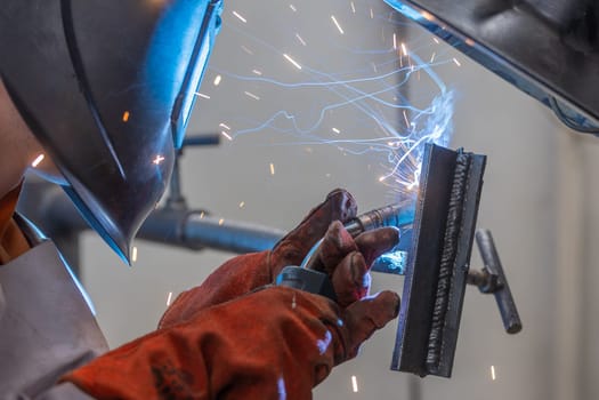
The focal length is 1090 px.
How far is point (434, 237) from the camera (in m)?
0.977
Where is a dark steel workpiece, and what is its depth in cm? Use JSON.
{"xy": [430, 264], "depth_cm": 97.6}
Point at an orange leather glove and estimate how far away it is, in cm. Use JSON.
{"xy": [261, 262], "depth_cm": 105.9}
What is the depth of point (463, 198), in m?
0.982
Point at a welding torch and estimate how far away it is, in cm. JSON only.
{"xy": [354, 229], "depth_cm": 100.8}
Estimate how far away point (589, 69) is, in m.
0.877
